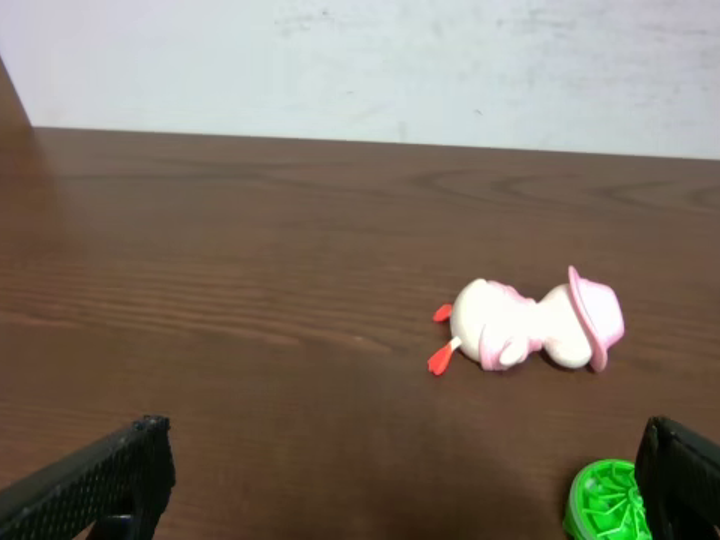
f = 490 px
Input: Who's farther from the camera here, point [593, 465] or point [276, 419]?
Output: point [276, 419]
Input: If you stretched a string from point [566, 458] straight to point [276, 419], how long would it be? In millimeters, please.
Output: 165 mm
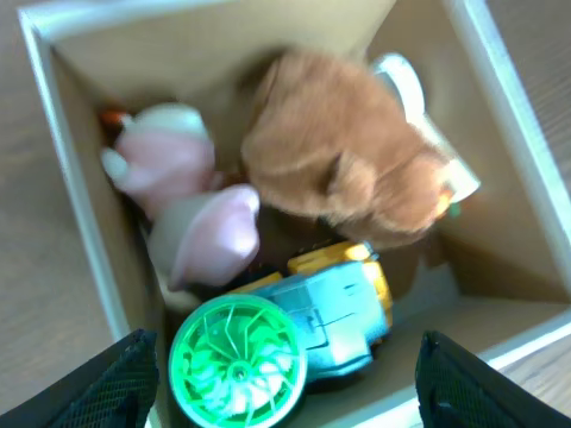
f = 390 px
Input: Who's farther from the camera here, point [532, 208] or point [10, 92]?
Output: point [10, 92]
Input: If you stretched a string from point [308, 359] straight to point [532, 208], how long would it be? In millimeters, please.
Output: 120 mm
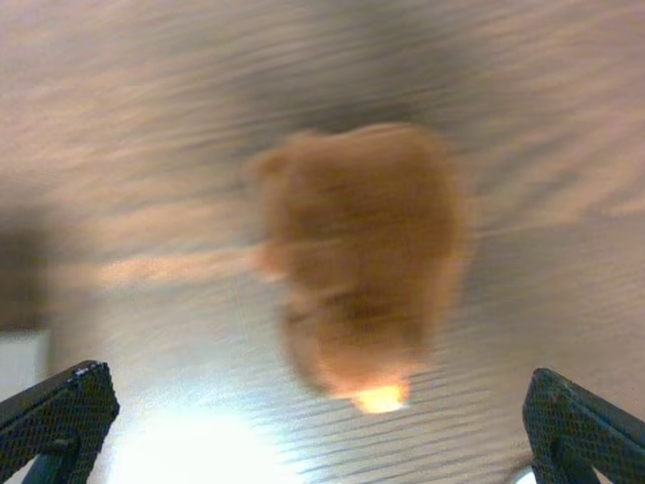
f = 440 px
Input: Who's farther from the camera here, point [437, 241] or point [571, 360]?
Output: point [571, 360]
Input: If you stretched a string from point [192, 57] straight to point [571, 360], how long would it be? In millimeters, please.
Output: 270 mm
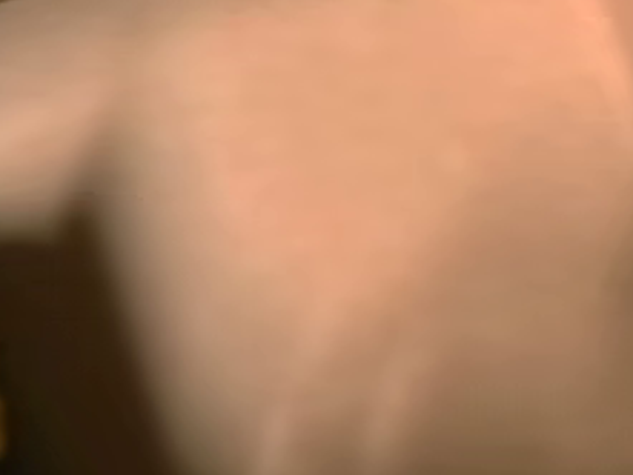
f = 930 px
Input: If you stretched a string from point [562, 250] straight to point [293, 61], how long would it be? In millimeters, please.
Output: 53 mm
